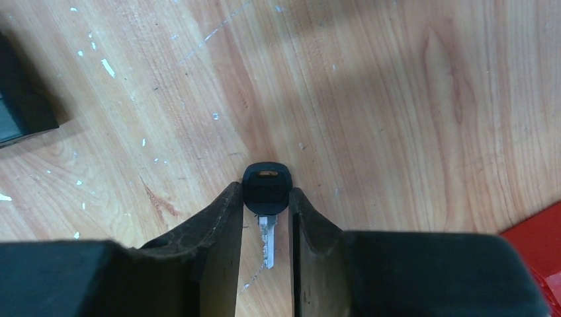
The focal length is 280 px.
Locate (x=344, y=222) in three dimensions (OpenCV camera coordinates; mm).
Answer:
(38, 37, 160)

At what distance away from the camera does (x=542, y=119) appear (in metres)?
0.139

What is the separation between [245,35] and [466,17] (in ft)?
0.321

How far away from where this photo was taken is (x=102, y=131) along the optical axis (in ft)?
0.469

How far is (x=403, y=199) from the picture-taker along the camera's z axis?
0.155 m

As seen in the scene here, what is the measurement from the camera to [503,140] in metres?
0.143

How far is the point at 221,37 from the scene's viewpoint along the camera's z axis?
128 millimetres

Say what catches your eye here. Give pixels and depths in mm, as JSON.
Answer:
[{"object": "scratched wooden table", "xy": [397, 100], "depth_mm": 137}]

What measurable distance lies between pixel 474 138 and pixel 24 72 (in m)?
0.219

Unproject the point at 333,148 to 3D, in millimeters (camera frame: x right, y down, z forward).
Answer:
(28, -4, 145)

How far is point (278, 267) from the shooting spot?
17.2cm

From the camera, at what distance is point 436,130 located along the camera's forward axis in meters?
0.142

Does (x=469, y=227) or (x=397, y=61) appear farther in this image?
(x=469, y=227)

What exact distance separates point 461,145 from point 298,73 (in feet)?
0.301

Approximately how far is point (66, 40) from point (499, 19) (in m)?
0.195

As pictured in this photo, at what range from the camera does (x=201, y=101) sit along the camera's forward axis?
5.41 inches

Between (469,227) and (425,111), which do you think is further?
(469,227)

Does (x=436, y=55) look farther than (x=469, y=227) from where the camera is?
No
